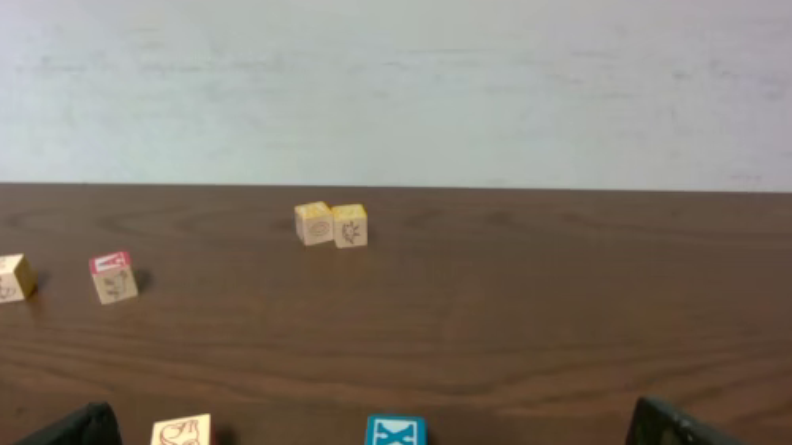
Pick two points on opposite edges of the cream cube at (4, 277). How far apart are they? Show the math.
Actual size: about 3.6 cm
Edge pixels: (2, 257), (8, 301)
Size in pixels = sqrt((8 - 2)^2 + (301 - 257)^2) = 44 px
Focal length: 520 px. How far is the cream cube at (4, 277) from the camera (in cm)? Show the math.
Depth = focal length * actual size / size in pixels = 520 * 3.6 / 44 = 42.5 cm
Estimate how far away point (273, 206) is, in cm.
57.4
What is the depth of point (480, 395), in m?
0.328
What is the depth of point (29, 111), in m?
0.598
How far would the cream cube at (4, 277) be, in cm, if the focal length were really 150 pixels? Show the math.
Depth = focal length * actual size / size in pixels = 150 * 3.6 / 44 = 12.3 cm
